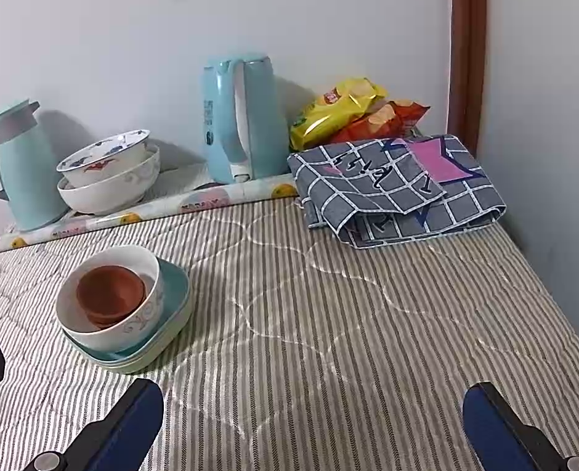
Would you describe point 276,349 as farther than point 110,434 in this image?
Yes

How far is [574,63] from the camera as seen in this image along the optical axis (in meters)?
0.372

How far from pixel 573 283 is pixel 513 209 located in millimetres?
199

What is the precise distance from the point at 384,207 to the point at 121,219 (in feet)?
1.314

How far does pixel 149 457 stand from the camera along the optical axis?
27.2cm

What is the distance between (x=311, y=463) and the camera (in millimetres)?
260

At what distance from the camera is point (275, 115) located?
585 mm

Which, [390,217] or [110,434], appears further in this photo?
[390,217]

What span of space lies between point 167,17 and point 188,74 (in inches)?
4.82

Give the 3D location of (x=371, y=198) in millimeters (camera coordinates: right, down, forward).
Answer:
(105, -49, 481)

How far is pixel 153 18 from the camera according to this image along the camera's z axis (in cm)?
57.7

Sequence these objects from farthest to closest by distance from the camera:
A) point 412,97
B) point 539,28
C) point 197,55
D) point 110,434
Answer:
1. point 412,97
2. point 197,55
3. point 539,28
4. point 110,434

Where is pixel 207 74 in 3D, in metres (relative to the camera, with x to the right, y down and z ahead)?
(-0.130, -0.254, 0.548)

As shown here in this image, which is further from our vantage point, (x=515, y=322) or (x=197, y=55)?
(x=197, y=55)

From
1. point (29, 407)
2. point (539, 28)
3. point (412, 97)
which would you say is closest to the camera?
point (29, 407)

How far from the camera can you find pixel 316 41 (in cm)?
63.9

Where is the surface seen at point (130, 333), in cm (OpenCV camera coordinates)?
(-14.7, 8.6, 31.8)

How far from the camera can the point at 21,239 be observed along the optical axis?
0.569 meters

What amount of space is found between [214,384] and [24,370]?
0.845 feet

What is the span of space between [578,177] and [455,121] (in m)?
0.342

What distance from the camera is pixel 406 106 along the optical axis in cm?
56.8

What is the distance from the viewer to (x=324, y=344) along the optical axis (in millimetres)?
355

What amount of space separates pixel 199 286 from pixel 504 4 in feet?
2.191
